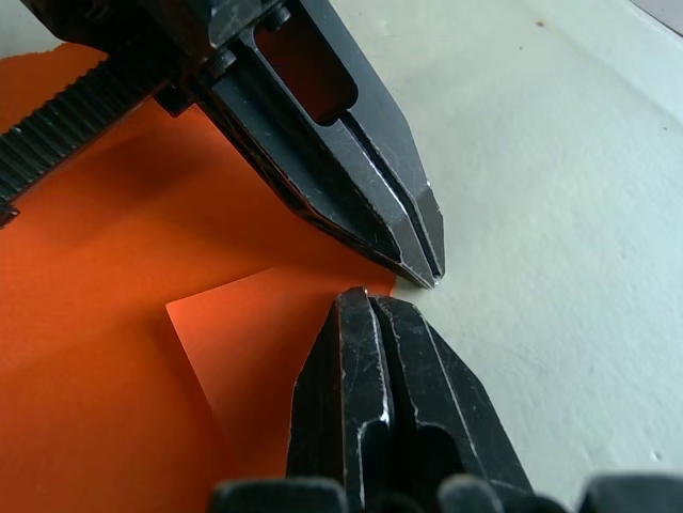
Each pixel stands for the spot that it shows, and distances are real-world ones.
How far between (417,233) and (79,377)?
0.083 meters

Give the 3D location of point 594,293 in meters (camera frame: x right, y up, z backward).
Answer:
(0.067, -0.010, -0.110)

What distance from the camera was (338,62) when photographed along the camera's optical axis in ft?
0.287

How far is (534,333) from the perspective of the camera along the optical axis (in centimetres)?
10.3

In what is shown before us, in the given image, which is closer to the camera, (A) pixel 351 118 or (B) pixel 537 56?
(A) pixel 351 118

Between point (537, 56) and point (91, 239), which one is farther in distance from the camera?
point (537, 56)

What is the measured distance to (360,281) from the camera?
0.110m

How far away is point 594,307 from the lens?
0.108 metres

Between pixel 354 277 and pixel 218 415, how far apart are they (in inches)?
1.82

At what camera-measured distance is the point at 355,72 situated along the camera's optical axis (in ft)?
0.291

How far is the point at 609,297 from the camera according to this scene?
4.33 inches

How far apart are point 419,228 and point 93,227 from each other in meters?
0.083

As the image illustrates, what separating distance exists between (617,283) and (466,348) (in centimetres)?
4.8

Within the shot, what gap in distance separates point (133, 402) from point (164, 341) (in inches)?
0.55

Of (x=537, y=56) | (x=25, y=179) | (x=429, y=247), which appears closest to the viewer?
(x=25, y=179)

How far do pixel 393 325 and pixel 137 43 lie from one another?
0.245ft

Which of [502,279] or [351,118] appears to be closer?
[351,118]

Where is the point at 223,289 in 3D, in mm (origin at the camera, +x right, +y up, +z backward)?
(-29, -8, -100)

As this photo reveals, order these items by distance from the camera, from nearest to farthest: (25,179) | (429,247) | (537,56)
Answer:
(25,179) → (429,247) → (537,56)

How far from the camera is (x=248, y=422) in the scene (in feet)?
0.284

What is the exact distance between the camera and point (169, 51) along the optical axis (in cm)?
8.3

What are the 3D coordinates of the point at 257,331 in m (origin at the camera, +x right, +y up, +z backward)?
(-0.020, -0.018, -0.096)

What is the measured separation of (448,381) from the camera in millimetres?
67
